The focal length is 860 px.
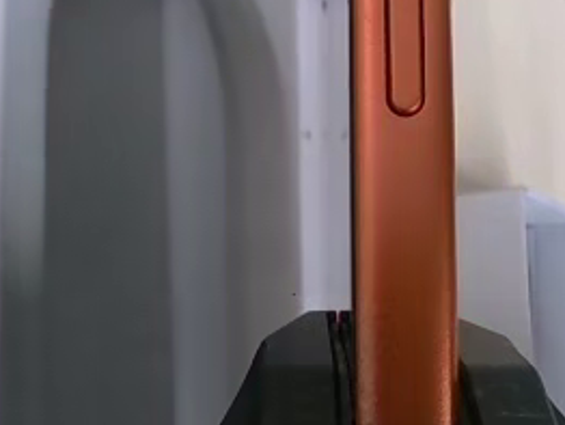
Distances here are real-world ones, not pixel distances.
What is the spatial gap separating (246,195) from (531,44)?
0.271 m

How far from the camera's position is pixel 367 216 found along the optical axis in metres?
0.071

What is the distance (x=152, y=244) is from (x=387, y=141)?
0.255ft

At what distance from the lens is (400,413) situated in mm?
69

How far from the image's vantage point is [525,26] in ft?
1.292

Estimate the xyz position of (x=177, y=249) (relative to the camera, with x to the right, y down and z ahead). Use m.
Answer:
(-0.018, 0.007, 0.149)

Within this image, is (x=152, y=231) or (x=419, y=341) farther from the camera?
(x=152, y=231)

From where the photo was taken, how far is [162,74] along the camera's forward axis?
151 mm

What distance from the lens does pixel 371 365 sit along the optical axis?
6.9 centimetres

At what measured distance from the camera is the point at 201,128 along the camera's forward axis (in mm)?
159

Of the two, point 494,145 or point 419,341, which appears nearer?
point 419,341

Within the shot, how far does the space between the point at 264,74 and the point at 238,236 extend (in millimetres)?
36

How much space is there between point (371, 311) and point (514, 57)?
1.058ft

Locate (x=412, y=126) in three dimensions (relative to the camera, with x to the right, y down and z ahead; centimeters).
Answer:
(1.1, -0.7, 7.3)

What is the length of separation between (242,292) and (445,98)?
97 mm

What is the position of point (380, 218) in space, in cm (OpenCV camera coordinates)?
(0.8, 0.1, 7.1)

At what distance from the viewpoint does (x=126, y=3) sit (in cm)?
14.3

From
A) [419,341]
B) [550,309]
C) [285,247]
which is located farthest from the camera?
[550,309]

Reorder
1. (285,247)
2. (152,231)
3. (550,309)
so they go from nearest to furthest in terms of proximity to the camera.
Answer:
1. (152,231)
2. (285,247)
3. (550,309)

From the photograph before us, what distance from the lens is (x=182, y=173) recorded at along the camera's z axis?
15.3 centimetres

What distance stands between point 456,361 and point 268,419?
0.054 feet

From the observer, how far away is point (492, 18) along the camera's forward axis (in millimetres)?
348
